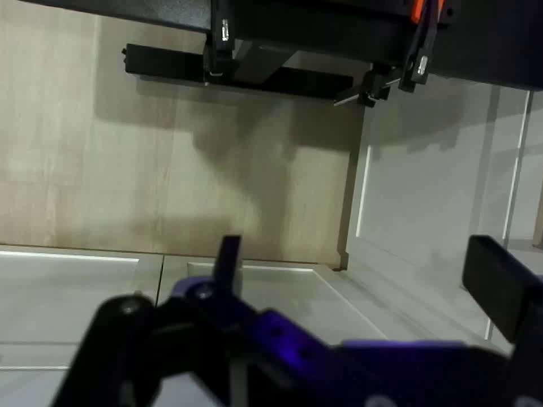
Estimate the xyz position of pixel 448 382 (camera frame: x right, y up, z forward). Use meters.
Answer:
(0.036, -0.037, 0.084)

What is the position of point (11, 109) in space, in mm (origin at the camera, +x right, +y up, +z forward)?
(-684, 248, 1096)

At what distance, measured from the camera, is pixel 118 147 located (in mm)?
1157

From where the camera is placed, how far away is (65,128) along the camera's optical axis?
1.13 m

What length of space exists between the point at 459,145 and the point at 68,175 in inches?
38.48

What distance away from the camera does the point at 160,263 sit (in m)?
1.03

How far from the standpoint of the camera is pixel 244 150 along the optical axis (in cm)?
122.4

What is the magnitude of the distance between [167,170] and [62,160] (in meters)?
0.28

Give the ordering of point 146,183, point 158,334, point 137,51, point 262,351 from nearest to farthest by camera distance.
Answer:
1. point 262,351
2. point 158,334
3. point 137,51
4. point 146,183

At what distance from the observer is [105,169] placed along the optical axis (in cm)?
115.7

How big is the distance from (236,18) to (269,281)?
67.8 centimetres

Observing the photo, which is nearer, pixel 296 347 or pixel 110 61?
pixel 296 347

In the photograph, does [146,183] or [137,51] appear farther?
[146,183]

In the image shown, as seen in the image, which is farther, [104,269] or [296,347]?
[104,269]

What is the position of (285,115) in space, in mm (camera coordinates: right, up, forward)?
(41, 263, 1233)

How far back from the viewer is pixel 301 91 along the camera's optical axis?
117.6 cm

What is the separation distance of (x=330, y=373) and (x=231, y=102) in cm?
117.9

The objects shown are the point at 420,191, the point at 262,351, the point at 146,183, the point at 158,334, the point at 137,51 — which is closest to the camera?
the point at 262,351

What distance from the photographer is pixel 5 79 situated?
3.561ft

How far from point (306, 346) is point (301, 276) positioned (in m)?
0.98

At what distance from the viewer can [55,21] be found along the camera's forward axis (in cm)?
109.1

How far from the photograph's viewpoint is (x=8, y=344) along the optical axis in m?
0.55

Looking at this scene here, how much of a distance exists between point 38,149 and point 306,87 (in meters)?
0.75
